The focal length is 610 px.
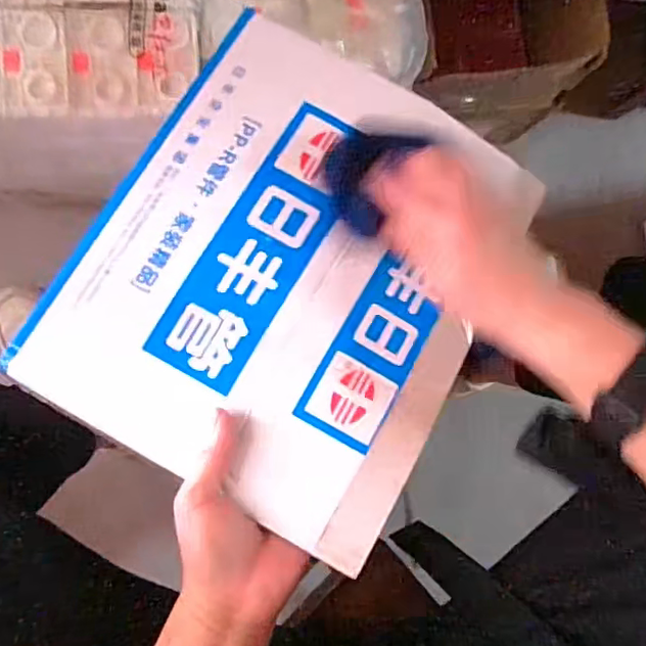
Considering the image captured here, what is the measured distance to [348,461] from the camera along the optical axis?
0.347 m

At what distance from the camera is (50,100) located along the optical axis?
0.484m

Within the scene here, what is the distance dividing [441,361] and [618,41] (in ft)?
2.094

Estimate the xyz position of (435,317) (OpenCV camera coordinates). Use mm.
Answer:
(71, -3, 384)

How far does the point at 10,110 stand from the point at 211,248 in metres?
0.229

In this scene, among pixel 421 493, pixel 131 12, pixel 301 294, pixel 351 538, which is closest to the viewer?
pixel 351 538

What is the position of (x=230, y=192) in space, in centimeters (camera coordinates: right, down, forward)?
(-5.9, -8.3, 39.5)

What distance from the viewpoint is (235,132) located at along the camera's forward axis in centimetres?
40.7

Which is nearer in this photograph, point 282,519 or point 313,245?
point 282,519

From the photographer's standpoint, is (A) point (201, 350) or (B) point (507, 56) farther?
(B) point (507, 56)

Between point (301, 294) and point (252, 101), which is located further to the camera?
point (252, 101)

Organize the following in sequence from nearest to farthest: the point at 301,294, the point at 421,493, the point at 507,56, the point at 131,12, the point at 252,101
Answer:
1. the point at 301,294
2. the point at 252,101
3. the point at 131,12
4. the point at 507,56
5. the point at 421,493

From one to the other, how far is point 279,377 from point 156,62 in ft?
0.963

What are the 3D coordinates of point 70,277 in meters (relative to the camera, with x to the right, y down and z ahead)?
(-0.157, -0.028, 0.377)

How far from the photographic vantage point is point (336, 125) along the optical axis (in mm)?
410

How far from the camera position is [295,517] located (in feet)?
1.113

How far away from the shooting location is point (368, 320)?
0.376 m

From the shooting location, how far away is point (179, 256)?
1.251 ft

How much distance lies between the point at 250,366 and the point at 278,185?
120 millimetres

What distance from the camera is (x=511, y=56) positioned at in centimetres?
66.7

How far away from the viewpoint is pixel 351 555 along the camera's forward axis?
33.6cm

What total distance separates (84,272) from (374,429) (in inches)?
7.98

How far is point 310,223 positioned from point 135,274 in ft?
0.373
